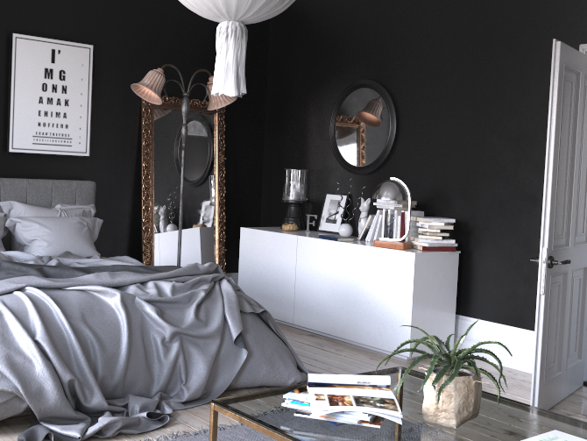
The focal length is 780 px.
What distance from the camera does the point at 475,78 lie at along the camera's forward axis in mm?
6505

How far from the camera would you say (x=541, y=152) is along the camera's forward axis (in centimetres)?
601

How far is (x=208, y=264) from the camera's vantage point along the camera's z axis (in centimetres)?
575

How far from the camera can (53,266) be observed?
5.30 m

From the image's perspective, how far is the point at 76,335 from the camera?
15.0ft

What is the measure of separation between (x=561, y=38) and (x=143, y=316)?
12.2ft

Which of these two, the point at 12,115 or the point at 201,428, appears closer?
the point at 201,428

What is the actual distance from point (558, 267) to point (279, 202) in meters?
4.02

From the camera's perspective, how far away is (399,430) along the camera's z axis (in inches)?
111

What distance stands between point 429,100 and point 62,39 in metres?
3.41

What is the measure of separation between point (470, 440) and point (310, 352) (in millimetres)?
3760

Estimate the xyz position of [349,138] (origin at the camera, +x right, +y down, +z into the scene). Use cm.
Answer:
(55, -81, 766)

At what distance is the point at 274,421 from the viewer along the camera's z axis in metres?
2.85

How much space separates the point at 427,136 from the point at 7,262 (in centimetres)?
372

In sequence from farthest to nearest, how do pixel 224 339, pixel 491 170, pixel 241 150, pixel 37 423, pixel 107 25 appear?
pixel 241 150 → pixel 107 25 → pixel 491 170 → pixel 224 339 → pixel 37 423

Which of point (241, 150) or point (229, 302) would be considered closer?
point (229, 302)

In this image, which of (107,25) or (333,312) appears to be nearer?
(333,312)

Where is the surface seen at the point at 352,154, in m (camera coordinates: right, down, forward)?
(0.58, -0.65, 7.62)

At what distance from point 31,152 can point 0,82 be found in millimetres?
666

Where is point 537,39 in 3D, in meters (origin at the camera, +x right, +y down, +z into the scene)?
(1.91, -1.42, 6.04)

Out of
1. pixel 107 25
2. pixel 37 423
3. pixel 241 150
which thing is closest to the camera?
pixel 37 423

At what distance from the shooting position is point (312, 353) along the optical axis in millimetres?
6379

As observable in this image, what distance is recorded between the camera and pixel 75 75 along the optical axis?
286 inches
